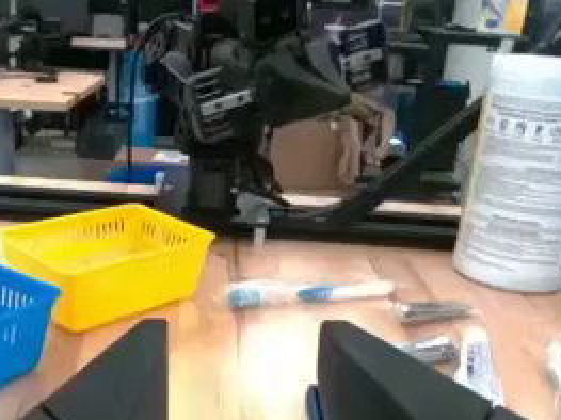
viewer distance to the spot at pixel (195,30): 673 millimeters
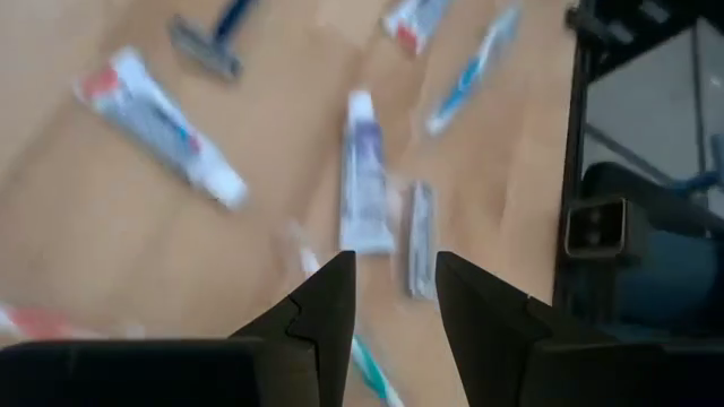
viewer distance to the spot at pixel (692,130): 2099 millimeters
